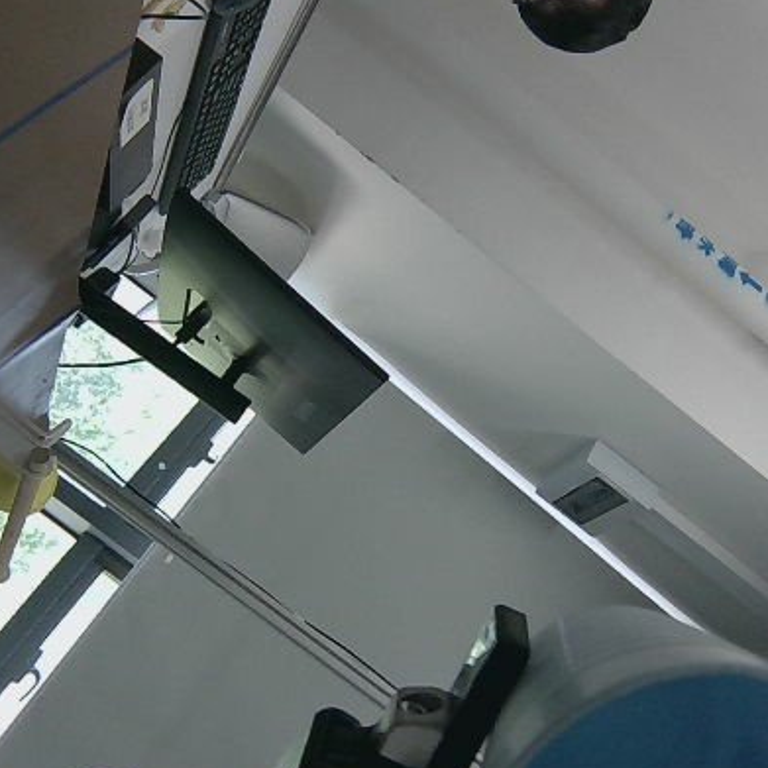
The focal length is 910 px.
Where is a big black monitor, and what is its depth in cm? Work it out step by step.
Location: (244, 344)
Endpoints: (159, 273), (330, 429)
Span in the image = √((330 - 159)² + (429 - 273)²) = 231 px
Physical span ≈ 31.4 cm
Distance = focal length · physical span / span in the image = 910 · 31.4 / 231 = 123.7 cm
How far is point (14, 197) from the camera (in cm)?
74.2
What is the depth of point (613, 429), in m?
2.62
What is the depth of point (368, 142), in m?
2.38
